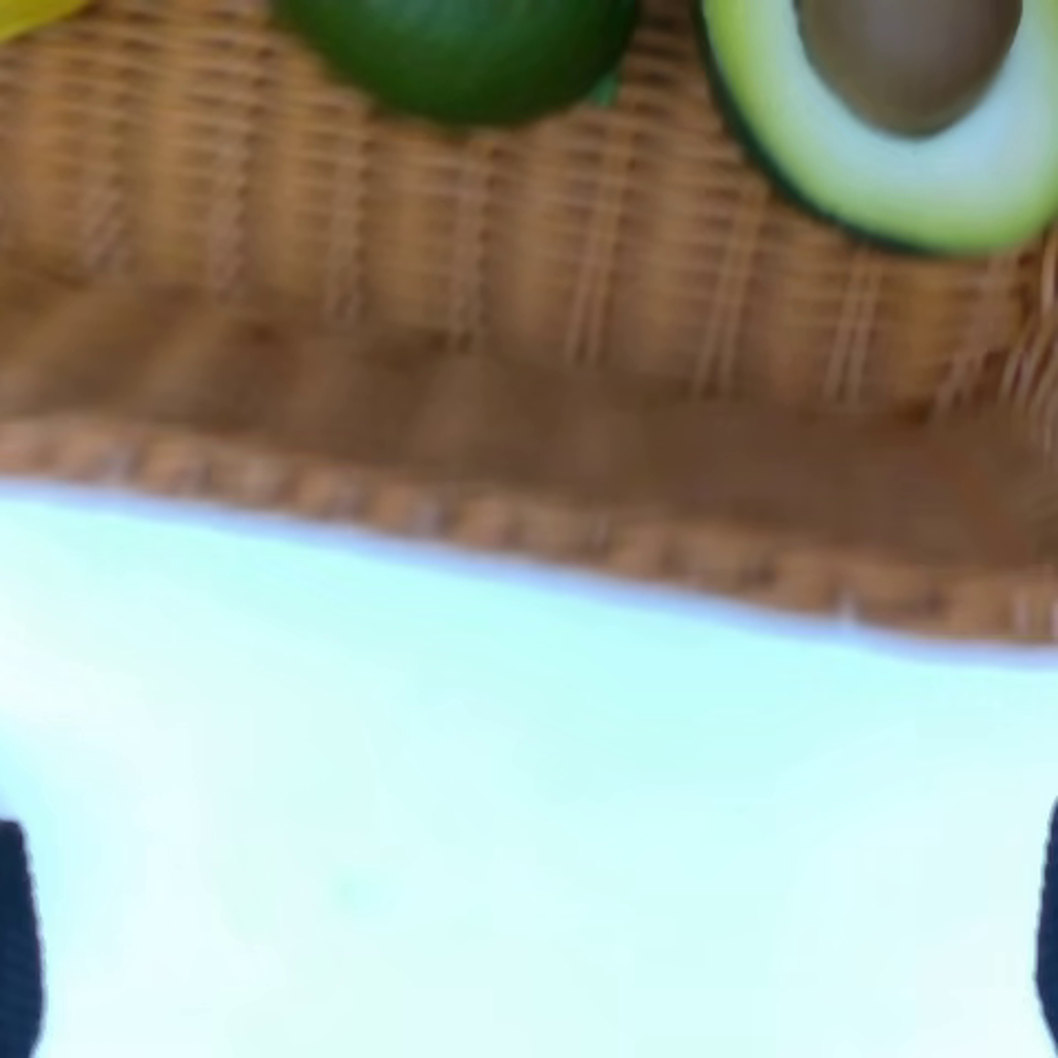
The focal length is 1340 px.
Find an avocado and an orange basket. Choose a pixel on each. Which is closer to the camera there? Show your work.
Avocado: at (437, 60), depth ≈ 23.6 cm
Orange basket: at (124, 252), depth ≈ 28.5 cm
Compare the depths: 23.6 < 28.5
Answer: avocado
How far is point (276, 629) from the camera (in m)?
0.32
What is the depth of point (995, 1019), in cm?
32.6
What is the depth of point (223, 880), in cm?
33.0
